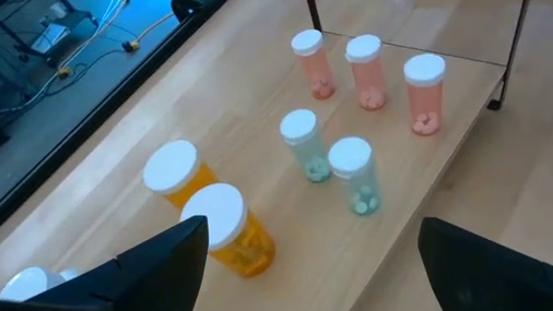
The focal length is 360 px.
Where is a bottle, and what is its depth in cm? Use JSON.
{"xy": [301, 135], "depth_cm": 24.1}
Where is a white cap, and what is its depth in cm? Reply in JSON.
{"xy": [215, 202], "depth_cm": 22.5}
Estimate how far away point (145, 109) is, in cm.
51.5
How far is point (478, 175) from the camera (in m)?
0.295
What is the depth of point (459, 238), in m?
0.087
